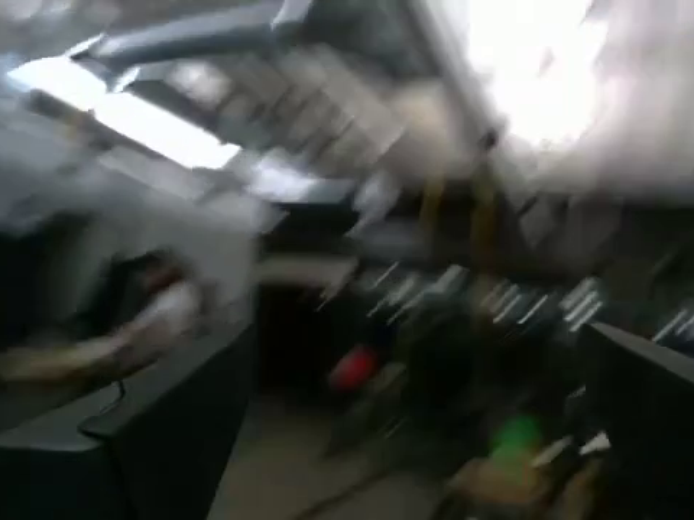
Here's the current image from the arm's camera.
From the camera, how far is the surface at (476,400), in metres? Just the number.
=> 4.16
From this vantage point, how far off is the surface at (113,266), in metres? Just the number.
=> 4.61
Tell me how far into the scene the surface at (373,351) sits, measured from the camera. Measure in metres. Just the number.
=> 4.74
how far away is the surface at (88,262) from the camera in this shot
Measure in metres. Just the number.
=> 4.48
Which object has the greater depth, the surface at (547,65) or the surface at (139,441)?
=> surface at (547,65)
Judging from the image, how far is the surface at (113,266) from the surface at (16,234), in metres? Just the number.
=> 0.79
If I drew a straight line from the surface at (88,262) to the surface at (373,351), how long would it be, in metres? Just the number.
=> 2.81
